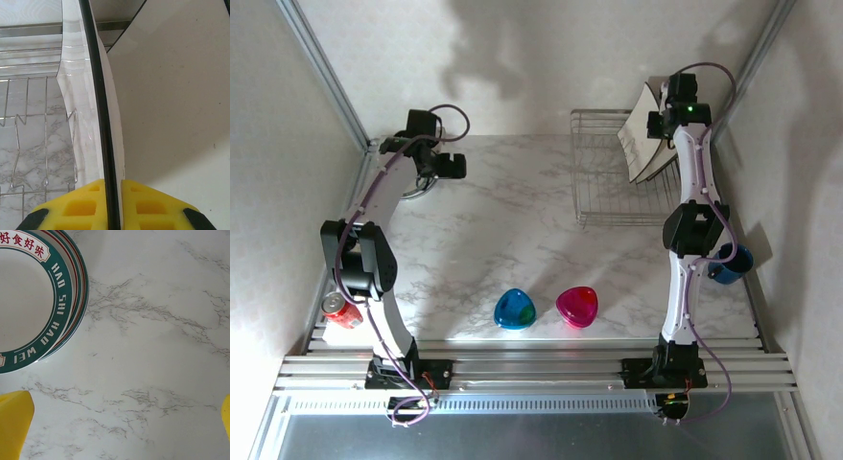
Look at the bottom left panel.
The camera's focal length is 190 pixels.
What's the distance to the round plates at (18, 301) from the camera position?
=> Maybe 246 mm.
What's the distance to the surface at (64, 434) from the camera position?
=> Maybe 260 mm.
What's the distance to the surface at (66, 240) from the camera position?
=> Maybe 239 mm.
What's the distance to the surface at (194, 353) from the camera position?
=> Maybe 255 mm.
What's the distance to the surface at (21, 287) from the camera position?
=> Maybe 246 mm.
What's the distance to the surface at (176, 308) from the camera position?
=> Maybe 259 mm.
